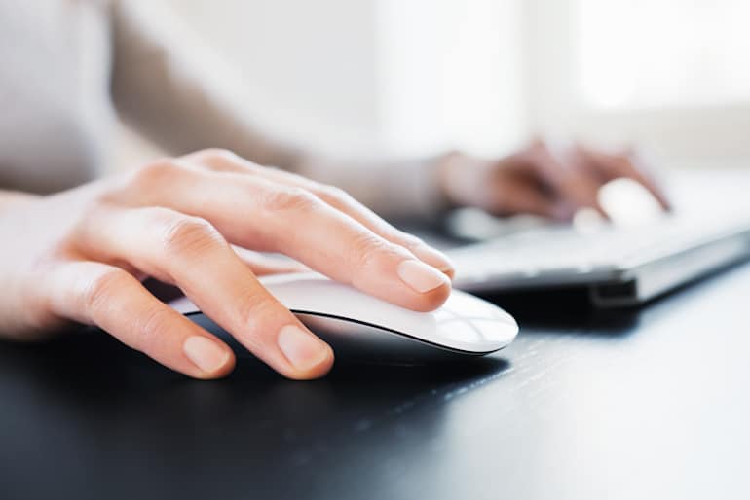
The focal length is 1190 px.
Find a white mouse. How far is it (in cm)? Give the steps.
Pixel: (382, 322)
Edge pixels: (171, 304), (513, 337)
Apparent size = √((513 − 171)² + (337 − 304)²) = 344 px
Physical size ≈ 10.2 cm
Distance = focal length × physical size / apparent size = 1190 × 10.2 / 344 = 35.3 cm
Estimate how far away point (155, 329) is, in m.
0.36
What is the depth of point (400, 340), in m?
0.35
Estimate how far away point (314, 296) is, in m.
0.36
